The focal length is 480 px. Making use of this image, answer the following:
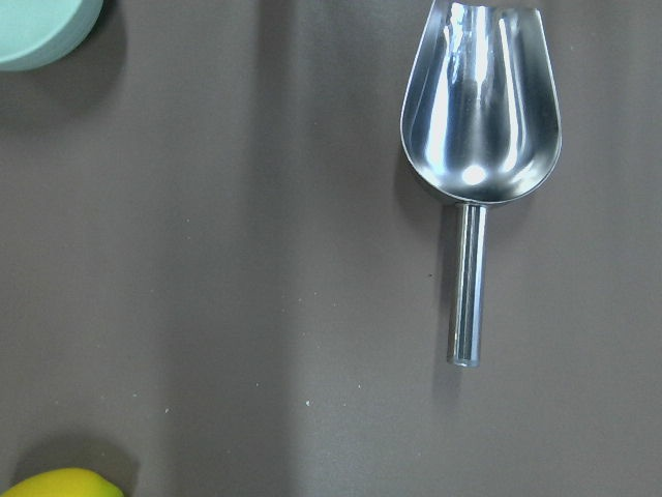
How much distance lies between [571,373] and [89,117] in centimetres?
37.6

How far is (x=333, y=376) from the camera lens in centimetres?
32.8

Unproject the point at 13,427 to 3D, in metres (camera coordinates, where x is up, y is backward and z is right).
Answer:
(-0.125, -0.330, -0.221)

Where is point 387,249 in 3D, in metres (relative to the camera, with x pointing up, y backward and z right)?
(-0.001, -0.329, 0.038)

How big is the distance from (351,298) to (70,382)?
20.2 cm

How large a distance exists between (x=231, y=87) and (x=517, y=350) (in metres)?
0.27

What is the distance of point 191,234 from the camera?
0.33 meters

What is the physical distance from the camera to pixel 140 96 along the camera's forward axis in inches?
13.09

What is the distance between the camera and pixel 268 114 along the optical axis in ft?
1.09

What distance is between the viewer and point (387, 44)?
13.04 inches

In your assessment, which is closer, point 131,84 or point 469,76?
point 469,76

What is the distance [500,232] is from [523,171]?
5.0 centimetres

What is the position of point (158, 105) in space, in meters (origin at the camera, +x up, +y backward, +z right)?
(0.098, -0.332, -0.121)

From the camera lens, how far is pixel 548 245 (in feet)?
1.07

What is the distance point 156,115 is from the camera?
13.08 inches

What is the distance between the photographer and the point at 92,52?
333 millimetres

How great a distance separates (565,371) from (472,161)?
0.515 ft

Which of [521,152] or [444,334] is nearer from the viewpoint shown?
[521,152]

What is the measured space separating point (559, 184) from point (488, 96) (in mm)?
79

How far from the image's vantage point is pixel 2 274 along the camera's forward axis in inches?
13.06

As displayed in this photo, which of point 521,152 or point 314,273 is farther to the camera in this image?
point 314,273
